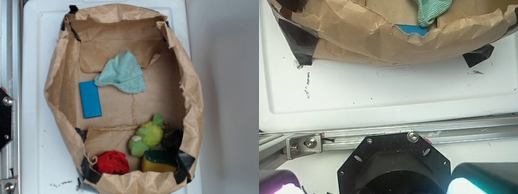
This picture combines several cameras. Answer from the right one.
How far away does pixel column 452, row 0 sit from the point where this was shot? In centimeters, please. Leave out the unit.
29.5

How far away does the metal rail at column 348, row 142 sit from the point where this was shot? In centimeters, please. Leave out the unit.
26.9

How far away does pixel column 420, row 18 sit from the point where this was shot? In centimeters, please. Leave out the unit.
27.8

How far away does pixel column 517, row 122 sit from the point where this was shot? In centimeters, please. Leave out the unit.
28.2

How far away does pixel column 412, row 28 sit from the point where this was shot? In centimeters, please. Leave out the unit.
28.2

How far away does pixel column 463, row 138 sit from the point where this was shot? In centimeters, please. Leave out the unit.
27.9

